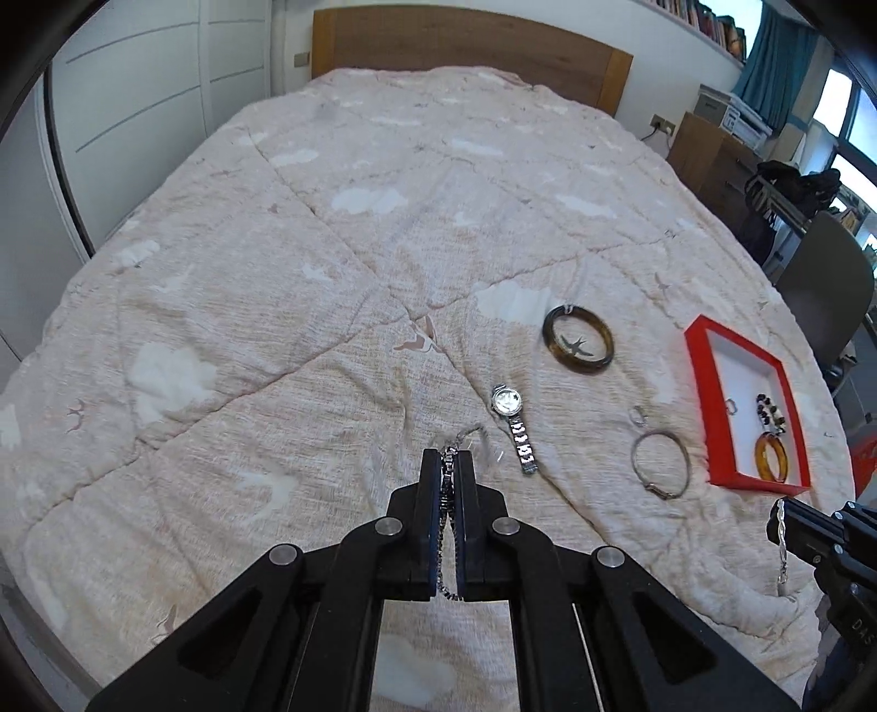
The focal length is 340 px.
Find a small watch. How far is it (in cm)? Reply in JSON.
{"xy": [507, 401], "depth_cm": 26.1}
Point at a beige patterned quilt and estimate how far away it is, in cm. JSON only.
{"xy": [321, 300], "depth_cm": 28.5}
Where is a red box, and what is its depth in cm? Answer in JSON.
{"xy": [717, 339], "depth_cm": 33.3}
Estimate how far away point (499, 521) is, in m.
0.079
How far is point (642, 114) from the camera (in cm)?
119.4
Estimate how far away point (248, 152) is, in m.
0.513
